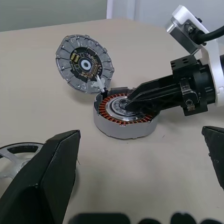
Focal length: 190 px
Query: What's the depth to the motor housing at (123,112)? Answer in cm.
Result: 23
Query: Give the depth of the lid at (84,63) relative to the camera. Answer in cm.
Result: 25
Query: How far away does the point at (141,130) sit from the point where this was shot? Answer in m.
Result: 0.22
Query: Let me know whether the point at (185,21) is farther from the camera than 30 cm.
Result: No
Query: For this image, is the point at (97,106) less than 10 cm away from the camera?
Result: No
